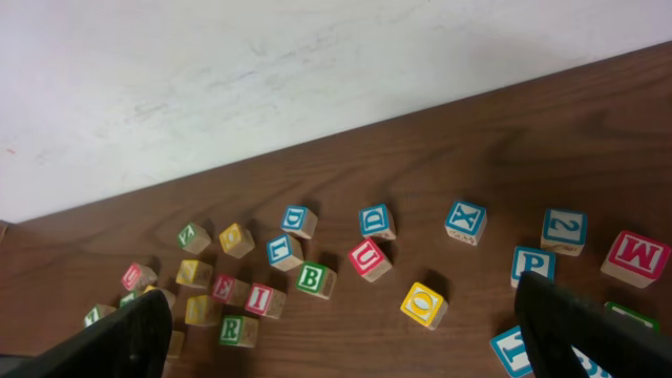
Question: Camera-wise, pixel 82,301 or pixel 374,174, which is closer?
Answer: pixel 374,174

Question: Could you figure out which of pixel 173,163 and pixel 189,43 is farther away?
Answer: pixel 173,163

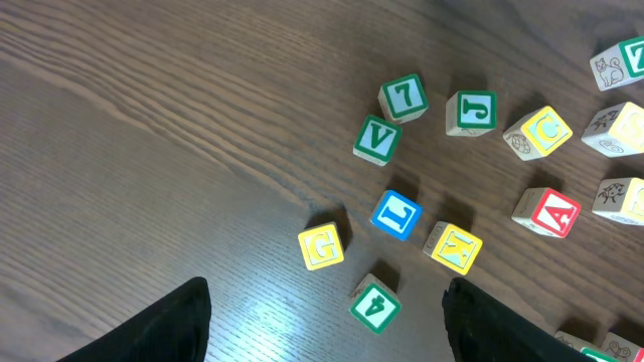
Question: Camera-wise, pixel 252,50 or pixel 133,334, which is closer?
Answer: pixel 133,334

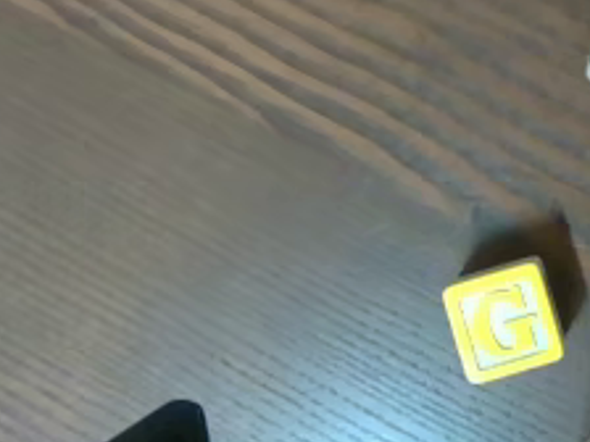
Question: Camera-wise, pixel 46,135 or pixel 449,227, which is closer?
Answer: pixel 449,227

